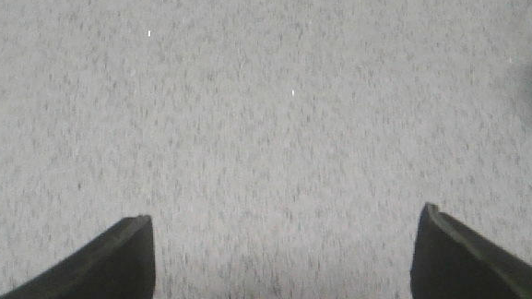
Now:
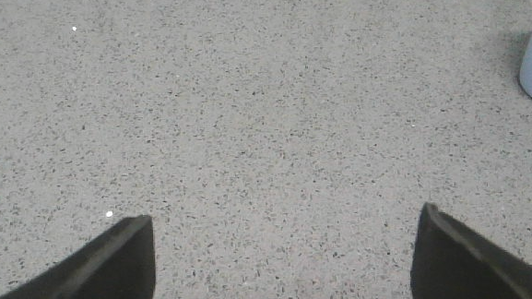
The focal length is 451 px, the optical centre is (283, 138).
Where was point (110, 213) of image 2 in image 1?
hidden
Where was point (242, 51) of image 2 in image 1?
[246, 91]
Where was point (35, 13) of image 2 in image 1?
[23, 47]
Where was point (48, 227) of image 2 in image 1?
hidden
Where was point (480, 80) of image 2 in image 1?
[500, 125]
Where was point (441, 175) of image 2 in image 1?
hidden
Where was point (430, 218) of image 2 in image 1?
on the gripper
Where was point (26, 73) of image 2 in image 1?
[15, 123]
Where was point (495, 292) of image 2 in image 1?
on the gripper
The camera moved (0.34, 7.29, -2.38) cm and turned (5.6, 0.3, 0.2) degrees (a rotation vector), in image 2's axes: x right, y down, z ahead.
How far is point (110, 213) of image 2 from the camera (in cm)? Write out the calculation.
Same point in image 1: hidden, so can't triangulate
Depth ≈ 28.7 cm
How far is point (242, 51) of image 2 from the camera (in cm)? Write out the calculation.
Same point in image 1: (246, 91)
Lens distortion: small
Without the rotation = (246, 91) rotated by (-5.6, -0.3, -0.2) degrees = (244, 135)
Disparity in y = 135 − 51 = 84 px
Pixels from centre = 135 − 138 = -3 px
Depth = (focal length × move down − pixels from centre × move ahead) / disparity = (451 × 7.29 − (-3) × (-2.38)) / 84 = (3287.79 − 7.14) / 84 = 3280.65 / 84 = 39.1 cm
